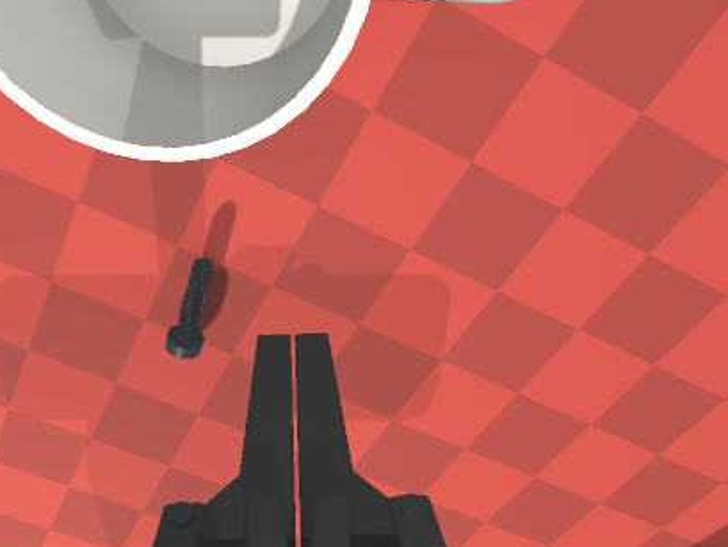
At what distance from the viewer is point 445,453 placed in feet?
0.942

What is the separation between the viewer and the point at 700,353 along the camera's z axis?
10.27 inches

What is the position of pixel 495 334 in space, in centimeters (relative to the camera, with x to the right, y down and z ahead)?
(5.3, 2.5, 25.1)

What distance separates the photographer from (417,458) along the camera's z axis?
0.946ft

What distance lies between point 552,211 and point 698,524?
0.671 ft

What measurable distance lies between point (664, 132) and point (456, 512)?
0.668ft

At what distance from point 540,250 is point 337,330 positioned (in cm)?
8.5

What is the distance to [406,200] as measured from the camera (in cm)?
21.6

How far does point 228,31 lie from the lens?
0.582 ft

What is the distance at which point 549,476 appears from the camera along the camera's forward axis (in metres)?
0.298

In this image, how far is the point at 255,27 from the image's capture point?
0.178 meters

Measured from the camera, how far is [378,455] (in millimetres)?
286

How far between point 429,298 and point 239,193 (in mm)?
86

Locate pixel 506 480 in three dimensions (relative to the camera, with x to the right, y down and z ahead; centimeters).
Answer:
(6.8, 10.0, 29.8)

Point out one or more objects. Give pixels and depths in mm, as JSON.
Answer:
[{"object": "mug", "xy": [182, 24], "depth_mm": 175}, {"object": "bolt", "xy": [187, 334], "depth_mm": 230}]
